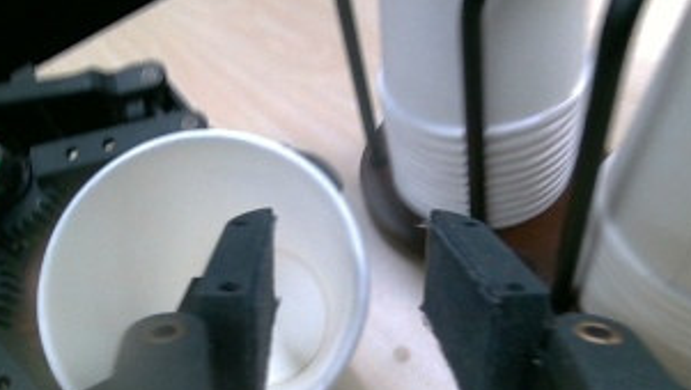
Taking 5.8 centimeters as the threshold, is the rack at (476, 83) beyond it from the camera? Yes.
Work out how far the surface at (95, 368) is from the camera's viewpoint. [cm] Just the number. 11.4
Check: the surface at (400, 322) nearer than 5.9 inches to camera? No.
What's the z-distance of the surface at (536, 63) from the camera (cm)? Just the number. 15.5
